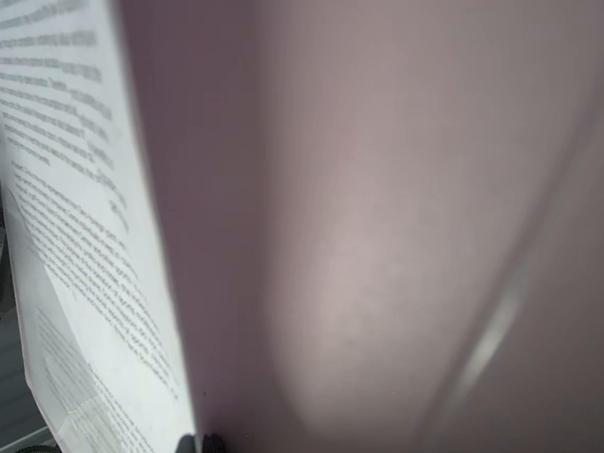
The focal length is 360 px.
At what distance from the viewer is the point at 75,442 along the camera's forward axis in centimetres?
17.5

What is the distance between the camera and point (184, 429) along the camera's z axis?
0.105 m

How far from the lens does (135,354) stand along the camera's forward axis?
0.386 feet

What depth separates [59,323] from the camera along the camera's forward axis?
0.514ft

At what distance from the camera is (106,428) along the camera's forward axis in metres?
0.148

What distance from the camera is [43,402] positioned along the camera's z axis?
0.201 meters

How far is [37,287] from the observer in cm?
16.7

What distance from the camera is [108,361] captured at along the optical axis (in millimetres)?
133

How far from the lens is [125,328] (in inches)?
4.60
